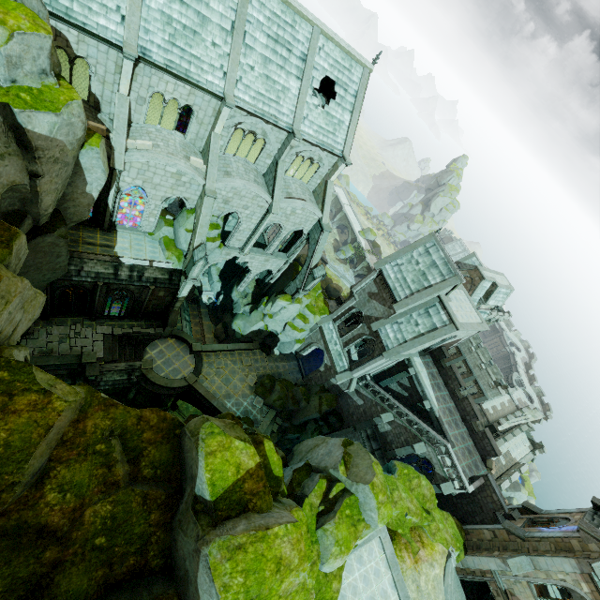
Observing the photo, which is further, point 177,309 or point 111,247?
point 177,309

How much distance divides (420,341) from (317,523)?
1730 cm

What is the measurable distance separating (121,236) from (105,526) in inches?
795

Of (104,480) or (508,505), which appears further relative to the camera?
(508,505)

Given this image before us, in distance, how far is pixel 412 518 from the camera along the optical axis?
20703 mm

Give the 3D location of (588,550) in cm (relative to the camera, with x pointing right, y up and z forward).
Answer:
(1767, -1537, 1839)

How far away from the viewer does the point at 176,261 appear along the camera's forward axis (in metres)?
25.2

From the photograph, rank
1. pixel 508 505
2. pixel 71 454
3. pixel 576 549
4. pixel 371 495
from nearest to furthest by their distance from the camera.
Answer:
pixel 71 454 < pixel 371 495 < pixel 576 549 < pixel 508 505

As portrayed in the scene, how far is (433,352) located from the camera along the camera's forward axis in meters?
32.5

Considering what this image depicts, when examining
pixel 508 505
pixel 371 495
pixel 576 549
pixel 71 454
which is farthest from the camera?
pixel 508 505

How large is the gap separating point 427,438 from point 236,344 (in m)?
21.2

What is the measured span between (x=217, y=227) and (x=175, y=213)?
24.8 metres

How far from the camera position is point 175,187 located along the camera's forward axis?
872 inches

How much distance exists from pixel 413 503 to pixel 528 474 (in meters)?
63.0

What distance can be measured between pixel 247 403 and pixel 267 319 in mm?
9228

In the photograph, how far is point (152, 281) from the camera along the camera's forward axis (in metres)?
24.8

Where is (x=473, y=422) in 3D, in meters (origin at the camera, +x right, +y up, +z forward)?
(16.96, -11.93, 29.25)

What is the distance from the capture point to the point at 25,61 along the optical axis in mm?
10305

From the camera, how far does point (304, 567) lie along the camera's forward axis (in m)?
9.42

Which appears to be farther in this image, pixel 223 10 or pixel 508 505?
pixel 508 505

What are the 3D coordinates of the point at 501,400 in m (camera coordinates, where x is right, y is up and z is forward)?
(37.31, -18.70, 55.66)

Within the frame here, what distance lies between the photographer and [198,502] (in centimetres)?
1063

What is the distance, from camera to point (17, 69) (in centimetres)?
1023
